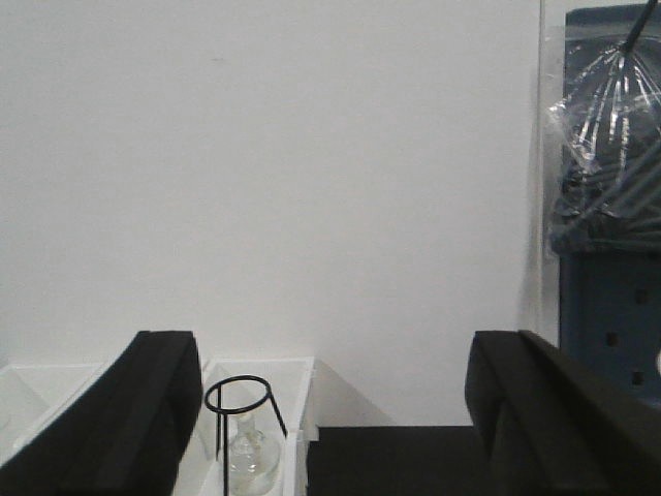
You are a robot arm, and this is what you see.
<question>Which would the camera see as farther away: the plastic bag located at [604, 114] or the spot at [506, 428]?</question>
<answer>The plastic bag located at [604, 114]</answer>
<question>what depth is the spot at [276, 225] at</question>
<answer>Approximately 71.3cm</answer>
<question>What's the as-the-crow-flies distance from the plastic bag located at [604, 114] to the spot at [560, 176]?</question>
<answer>Approximately 8.7cm</answer>
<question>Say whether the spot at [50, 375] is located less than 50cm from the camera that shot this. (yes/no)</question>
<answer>No</answer>
